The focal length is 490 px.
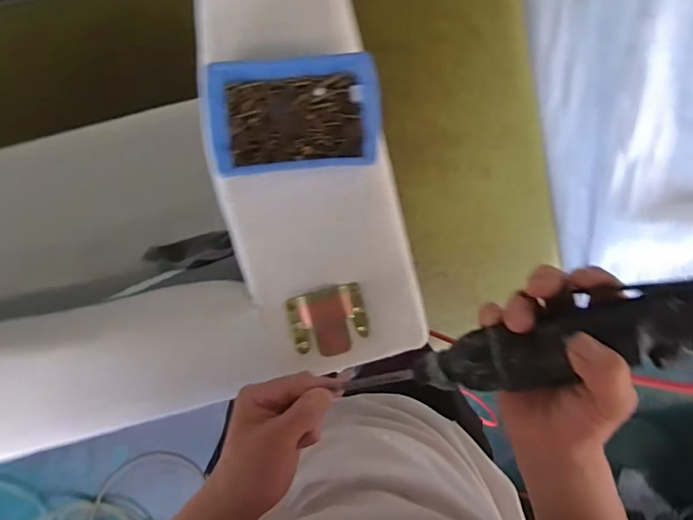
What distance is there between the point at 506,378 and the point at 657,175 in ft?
4.529

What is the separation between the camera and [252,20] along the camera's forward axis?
0.455 m

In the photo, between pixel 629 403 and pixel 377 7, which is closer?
pixel 629 403

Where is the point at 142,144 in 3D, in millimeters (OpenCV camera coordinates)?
(-505, -285, 1226)

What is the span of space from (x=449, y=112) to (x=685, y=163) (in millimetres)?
676

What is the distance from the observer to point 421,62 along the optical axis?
54.39 inches

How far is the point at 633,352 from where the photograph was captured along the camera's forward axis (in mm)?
293

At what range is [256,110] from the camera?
0.444 meters

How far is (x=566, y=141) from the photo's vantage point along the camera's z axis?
1510 mm

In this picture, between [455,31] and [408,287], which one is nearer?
[408,287]

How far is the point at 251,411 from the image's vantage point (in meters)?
0.386

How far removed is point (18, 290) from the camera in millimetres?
1241

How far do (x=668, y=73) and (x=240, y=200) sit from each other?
143.6cm

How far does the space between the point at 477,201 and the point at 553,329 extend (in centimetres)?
112.1

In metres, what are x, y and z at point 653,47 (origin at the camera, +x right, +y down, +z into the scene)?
(0.861, -0.592, 1.388)

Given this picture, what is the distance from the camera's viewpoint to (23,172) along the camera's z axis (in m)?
1.138

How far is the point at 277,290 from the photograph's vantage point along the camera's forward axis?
0.483 metres

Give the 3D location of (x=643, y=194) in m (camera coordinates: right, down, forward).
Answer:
(0.826, -0.180, 1.360)

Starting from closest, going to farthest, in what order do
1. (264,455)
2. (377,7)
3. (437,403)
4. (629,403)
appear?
(629,403) < (264,455) < (437,403) < (377,7)

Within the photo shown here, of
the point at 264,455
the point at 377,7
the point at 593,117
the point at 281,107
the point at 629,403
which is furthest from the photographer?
the point at 593,117

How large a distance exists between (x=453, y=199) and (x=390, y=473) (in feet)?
3.453

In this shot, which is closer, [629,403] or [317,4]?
[629,403]

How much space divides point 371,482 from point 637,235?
126.4cm
